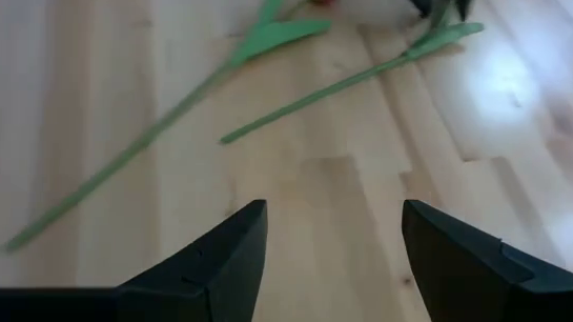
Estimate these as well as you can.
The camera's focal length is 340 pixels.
- left or right for the green stem seen at x=143, y=141
= left
- How far is it, along the gripper's heading, from the fingertips to the green stem seen at x=143, y=141 in cm? Number only.
= 12.8
